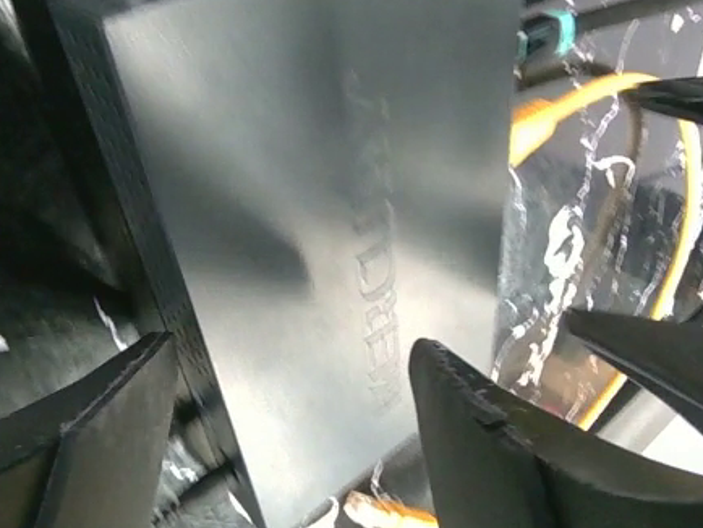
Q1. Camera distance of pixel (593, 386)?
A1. 0.409 m.

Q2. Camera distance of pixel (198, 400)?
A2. 0.169 m.

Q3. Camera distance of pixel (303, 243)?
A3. 0.139 m.

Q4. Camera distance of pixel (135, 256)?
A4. 0.141 m.

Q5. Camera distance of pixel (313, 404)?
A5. 0.170 m.

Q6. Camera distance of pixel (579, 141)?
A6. 0.252 m.

